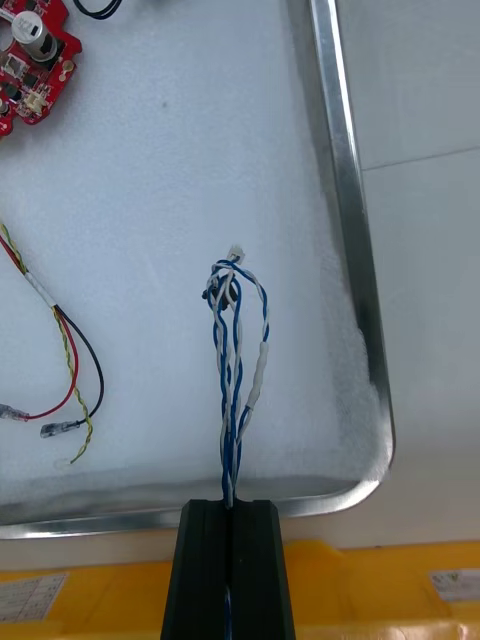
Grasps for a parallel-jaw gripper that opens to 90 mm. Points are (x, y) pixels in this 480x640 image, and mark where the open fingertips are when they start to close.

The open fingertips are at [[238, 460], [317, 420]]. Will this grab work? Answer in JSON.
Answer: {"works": false, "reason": "misses"}

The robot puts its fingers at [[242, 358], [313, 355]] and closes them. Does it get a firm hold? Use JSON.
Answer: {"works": false, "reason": "misses"}

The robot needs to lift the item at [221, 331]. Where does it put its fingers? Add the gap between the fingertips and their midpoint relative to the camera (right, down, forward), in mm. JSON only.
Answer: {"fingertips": [[200, 406], [247, 254]], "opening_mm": 85, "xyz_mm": [-4, 7, 208]}

